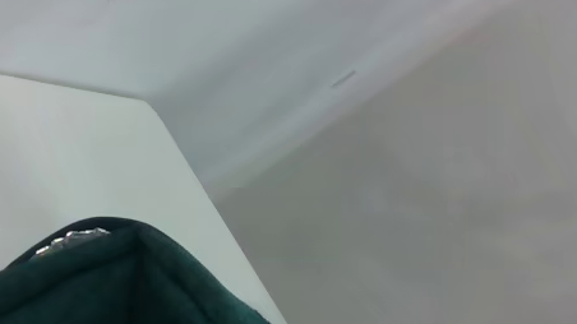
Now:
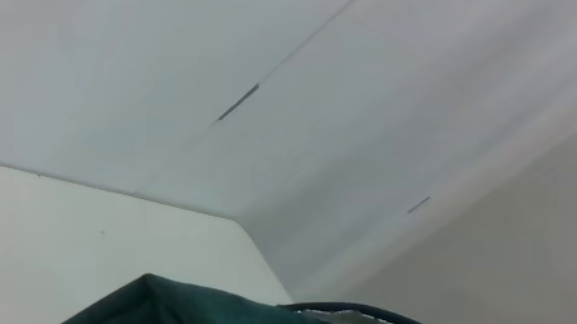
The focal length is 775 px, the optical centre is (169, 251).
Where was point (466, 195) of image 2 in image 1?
[389, 73]
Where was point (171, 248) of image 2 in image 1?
[64, 133]
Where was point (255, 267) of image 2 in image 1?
[160, 151]
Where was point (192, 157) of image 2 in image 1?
[87, 34]
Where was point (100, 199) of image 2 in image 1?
out of view
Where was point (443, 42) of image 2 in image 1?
out of view
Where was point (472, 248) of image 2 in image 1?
[391, 126]
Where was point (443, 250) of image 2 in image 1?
[362, 128]
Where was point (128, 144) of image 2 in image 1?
[9, 20]
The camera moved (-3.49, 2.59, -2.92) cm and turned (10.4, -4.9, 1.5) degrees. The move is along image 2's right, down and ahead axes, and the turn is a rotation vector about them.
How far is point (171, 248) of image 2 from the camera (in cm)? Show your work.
In image 1: (64, 133)
Lens distortion: small
Corrected for the turn = (64, 133) rotated by (-10.4, 4.9, -1.5) degrees = (131, 277)
Parallax in x = 131 - 171 = -40 px
Pixels from centre = 131 - 169 = -38 px
Depth = (focal length * move right - pixels from centre * move ahead) / parallax = (775 * (-3.49) - (-38) * (-2.92)) / (-40) = (-2704.75 - 110.96) / (-40) = -2815.71 / (-40) = 70.4 cm
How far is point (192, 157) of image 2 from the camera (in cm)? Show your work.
In image 1: (87, 34)
Lens distortion: small
Corrected for the turn = (87, 34) rotated by (-10.4, 4.9, -1.5) degrees = (152, 182)
Parallax in x = 152 - 192 = -40 px
Pixels from centre = 152 - 169 = -17 px
Depth = (focal length * move right - pixels from centre * move ahead) / parallax = (775 * (-3.49) - (-17) * (-2.92)) / (-40) = (-2704.75 - 49.64) / (-40) = -2754.39 / (-40) = 68.9 cm
